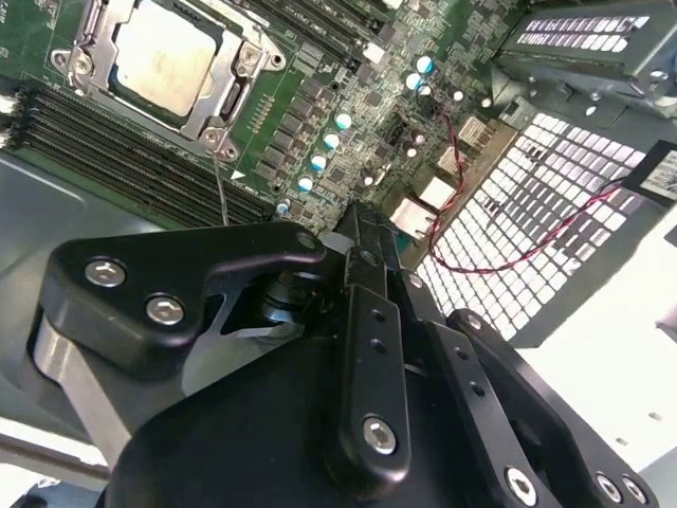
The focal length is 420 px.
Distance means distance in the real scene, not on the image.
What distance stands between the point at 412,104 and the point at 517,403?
0.17m

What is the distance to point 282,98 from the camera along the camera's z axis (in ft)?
0.73

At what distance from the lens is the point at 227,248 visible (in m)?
0.09

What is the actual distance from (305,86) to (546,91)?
0.381 ft

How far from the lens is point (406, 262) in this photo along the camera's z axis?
246 millimetres

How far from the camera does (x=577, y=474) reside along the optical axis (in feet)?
0.26

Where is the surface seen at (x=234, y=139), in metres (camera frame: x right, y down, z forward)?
(-0.057, -0.063, 0.233)

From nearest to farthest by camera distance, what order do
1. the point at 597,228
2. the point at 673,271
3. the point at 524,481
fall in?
1. the point at 524,481
2. the point at 597,228
3. the point at 673,271

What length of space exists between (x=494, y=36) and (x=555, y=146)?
3.06 inches

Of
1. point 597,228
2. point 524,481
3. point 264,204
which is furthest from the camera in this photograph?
point 264,204

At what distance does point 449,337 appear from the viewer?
0.10 m

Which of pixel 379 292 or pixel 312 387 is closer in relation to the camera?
pixel 312 387

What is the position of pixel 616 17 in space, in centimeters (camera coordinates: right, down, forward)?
(9.5, -7.9, 14.0)

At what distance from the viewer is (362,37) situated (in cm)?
20.6

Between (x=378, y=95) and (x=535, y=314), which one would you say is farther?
(x=378, y=95)

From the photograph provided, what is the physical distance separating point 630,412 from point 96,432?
46.7 centimetres

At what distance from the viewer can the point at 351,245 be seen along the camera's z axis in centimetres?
13.2

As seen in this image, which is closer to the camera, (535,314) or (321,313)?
(321,313)

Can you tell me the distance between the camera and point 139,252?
0.08 metres

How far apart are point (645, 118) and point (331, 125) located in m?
0.14

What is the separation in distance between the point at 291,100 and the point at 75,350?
0.605 ft

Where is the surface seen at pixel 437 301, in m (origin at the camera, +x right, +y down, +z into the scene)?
(0.048, 0.023, 0.199)

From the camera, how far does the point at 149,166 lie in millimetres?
236
